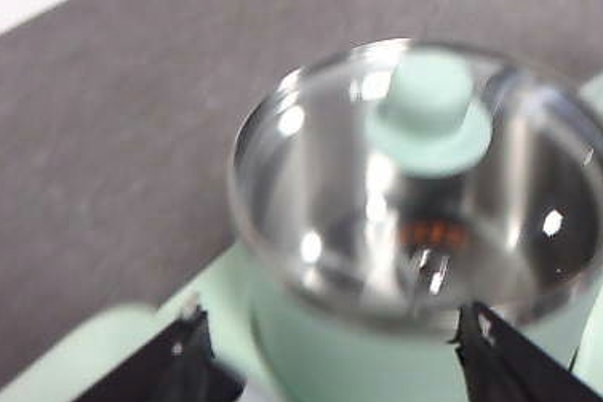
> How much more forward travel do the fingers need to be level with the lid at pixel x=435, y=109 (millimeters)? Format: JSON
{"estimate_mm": 136}
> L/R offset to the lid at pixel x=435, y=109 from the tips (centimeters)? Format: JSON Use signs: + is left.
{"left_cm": -3.6}
